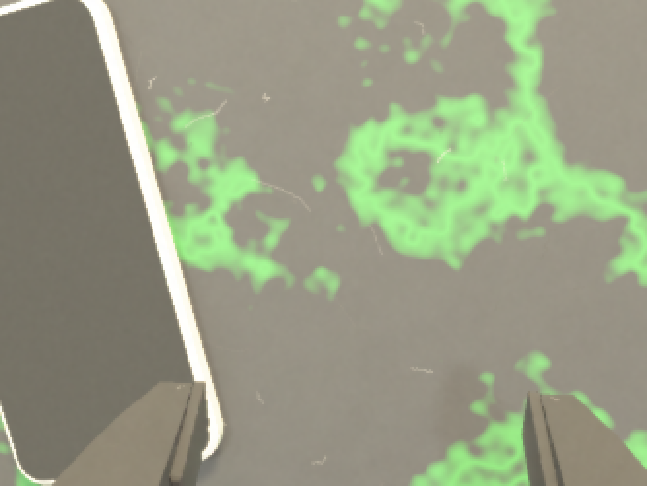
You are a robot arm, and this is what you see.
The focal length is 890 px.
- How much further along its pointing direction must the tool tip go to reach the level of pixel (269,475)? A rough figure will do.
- 3 in
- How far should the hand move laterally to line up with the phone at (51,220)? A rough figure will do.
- left by 4 in
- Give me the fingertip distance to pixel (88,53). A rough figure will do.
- 6 in
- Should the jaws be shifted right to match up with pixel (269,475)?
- no
